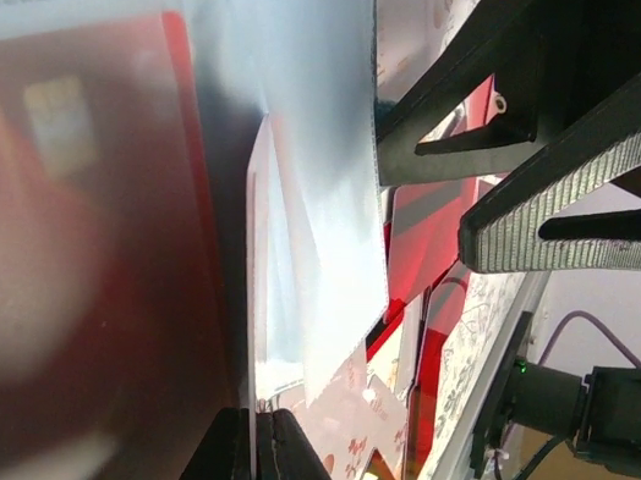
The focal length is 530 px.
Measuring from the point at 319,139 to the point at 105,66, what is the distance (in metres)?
0.061

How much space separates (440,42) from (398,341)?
0.408 feet

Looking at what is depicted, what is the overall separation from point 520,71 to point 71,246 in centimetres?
14.7

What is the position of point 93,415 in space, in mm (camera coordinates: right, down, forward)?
(-35, 27, 77)

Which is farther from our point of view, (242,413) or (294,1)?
(294,1)

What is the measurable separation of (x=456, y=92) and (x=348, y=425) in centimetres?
12.2

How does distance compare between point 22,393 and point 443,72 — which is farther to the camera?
point 443,72

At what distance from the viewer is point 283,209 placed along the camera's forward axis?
11.1 centimetres

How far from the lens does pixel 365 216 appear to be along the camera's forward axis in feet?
0.499

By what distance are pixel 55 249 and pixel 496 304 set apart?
1.439 feet

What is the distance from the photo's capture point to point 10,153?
0.191ft

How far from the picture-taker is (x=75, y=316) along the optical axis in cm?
7.1

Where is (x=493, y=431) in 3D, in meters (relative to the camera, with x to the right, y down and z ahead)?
(0.153, 0.172, 0.495)

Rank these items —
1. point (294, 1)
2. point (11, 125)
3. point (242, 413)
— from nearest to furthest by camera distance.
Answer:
1. point (11, 125)
2. point (242, 413)
3. point (294, 1)

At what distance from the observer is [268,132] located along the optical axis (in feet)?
0.341

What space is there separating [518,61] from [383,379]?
5.26 inches

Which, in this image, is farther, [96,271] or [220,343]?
[220,343]

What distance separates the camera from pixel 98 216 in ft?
0.234

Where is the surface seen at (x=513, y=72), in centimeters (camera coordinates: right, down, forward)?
(5.8, -5.1, 17.2)

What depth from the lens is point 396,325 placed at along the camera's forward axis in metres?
0.231

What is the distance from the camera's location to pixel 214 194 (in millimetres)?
94

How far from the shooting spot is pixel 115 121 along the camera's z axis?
0.234 feet

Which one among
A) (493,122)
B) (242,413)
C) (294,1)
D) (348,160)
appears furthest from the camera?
(493,122)
